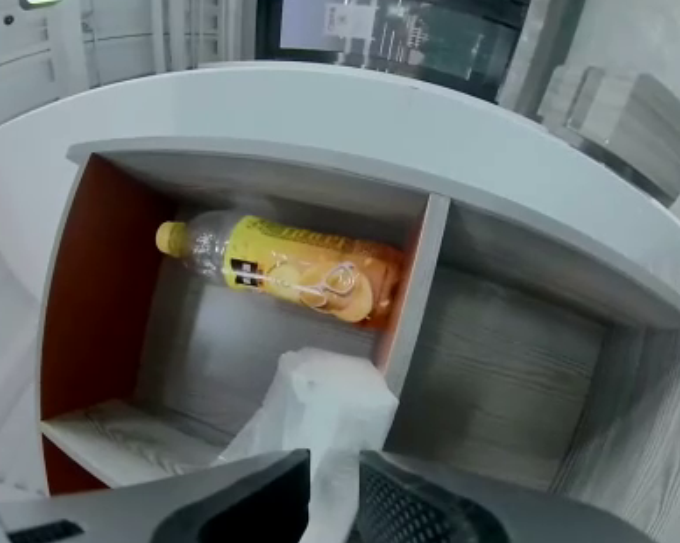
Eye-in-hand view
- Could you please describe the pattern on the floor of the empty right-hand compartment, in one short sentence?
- It has a grey wood-grain pattern with fine streaks.
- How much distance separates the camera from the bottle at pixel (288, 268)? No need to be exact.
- 18 cm
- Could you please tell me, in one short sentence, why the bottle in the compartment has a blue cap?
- The bottle's cap is actually yellow, not blue.
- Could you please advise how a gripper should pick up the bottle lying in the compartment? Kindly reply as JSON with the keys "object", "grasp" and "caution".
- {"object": "plastic bottle lying on its side", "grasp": "close the jaws across the middle of the body", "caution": "squeeze gently to avoid denting the plastic, and lift clear of the compartment walls"}
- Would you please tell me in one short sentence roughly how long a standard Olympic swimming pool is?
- A standard Olympic swimming pool is 50 metres long.
